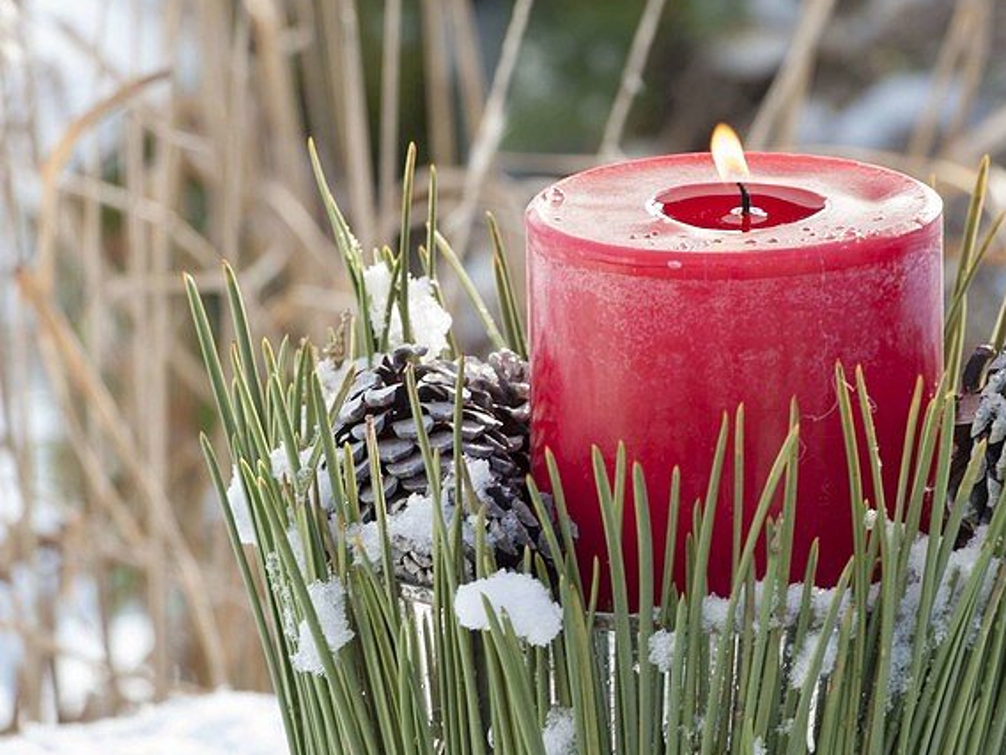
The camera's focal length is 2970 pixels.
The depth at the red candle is 676 millimetres.
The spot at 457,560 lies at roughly 669 millimetres from the camera.
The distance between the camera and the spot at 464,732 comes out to 680 millimetres.
